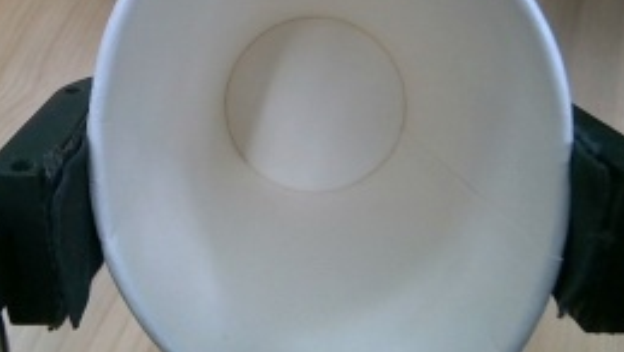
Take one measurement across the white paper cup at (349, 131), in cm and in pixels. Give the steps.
Actual span ≈ 6.9 cm
Edges: (90, 131), (569, 131)
Span in the image = 569 − 90 = 479 px
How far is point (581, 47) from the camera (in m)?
0.27
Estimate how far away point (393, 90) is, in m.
0.11
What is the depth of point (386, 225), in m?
0.10
